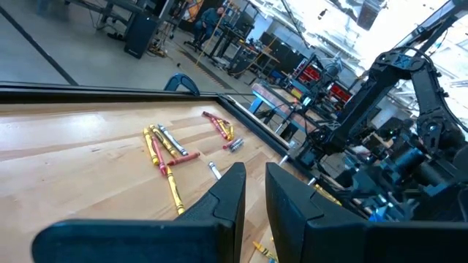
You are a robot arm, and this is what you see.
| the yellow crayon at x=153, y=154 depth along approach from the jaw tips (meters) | 0.255 |
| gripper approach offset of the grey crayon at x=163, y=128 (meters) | 0.342 |
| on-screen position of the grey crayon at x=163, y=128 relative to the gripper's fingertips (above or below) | above |
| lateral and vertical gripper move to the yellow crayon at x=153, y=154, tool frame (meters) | 0.145 left, 0.109 down |
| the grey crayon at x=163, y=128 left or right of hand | left |
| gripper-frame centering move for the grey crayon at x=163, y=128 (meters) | 0.153 left, 0.095 down |
